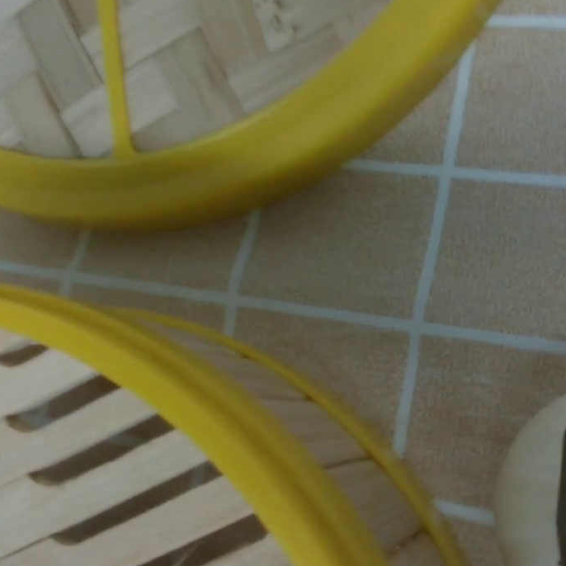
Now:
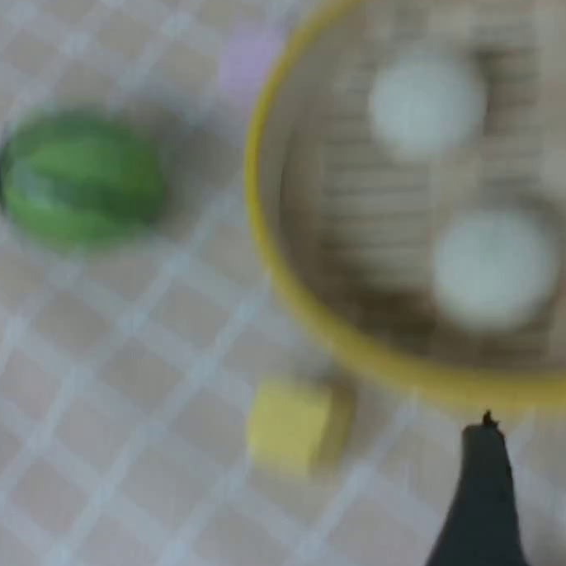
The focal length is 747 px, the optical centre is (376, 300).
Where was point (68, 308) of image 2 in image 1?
out of view
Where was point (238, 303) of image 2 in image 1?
out of view
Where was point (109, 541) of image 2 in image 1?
out of view
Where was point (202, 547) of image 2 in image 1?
out of view
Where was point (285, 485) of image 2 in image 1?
out of view
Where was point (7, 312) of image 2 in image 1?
out of view
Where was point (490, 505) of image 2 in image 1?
on the gripper
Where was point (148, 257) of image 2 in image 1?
out of view
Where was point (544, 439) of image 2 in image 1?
out of view
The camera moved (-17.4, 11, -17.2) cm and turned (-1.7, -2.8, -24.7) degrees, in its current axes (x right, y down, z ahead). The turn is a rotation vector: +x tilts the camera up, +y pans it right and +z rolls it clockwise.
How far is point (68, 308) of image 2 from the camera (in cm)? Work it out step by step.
Match in image 1: out of view, so can't triangulate
Depth ≈ 43.5 cm
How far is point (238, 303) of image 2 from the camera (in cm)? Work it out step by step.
Match in image 1: out of view, so can't triangulate
Depth ≈ 40.2 cm
